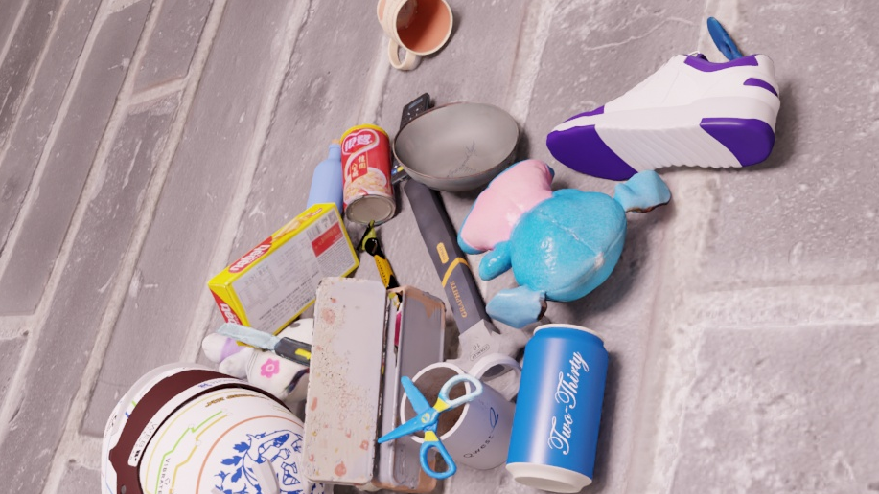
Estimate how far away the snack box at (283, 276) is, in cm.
107.9
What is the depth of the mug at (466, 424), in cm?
88.1
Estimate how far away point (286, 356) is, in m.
0.998
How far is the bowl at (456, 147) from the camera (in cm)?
104.6
